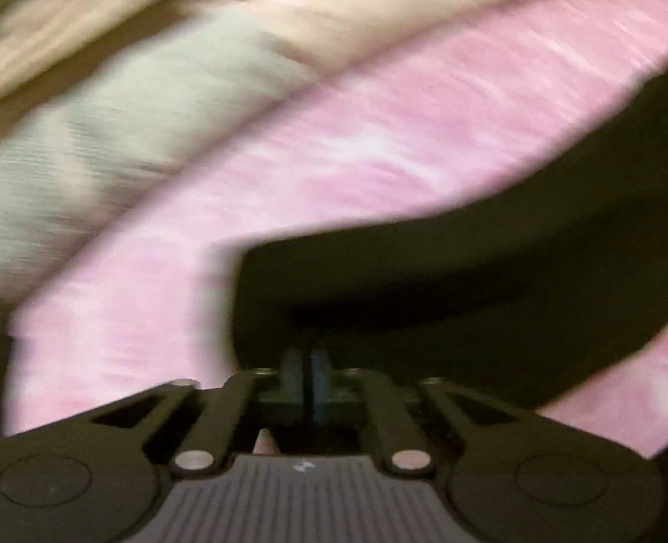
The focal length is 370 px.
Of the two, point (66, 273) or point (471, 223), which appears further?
point (66, 273)

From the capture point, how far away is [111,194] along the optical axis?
373 mm

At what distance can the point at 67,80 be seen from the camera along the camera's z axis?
37.5cm

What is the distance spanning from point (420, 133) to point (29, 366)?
0.553 meters

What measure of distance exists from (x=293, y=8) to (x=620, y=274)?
485 mm

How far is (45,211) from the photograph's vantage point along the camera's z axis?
35.7 cm

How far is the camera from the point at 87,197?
36.7 centimetres

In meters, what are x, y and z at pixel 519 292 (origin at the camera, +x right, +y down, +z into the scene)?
(0.134, 0.014, 0.246)

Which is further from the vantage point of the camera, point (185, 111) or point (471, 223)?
point (185, 111)

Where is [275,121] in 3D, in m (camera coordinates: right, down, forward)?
(-0.065, -0.174, 0.408)

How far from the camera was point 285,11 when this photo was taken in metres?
0.413

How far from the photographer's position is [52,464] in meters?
0.049

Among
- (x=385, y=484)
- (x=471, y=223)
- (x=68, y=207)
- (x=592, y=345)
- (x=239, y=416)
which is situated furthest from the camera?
(x=68, y=207)

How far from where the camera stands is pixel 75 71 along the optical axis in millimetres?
374

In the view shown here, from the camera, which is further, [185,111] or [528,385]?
[185,111]

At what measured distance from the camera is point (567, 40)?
39.6 cm

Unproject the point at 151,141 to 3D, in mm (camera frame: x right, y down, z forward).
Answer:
(-210, -153, 381)

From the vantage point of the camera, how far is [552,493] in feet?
0.160

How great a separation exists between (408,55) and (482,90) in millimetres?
108

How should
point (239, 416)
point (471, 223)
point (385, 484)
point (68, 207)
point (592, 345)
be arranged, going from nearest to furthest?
point (385, 484) < point (239, 416) < point (592, 345) < point (471, 223) < point (68, 207)

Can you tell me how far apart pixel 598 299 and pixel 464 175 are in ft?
0.560

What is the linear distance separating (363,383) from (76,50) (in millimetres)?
553

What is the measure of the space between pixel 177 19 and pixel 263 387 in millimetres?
515
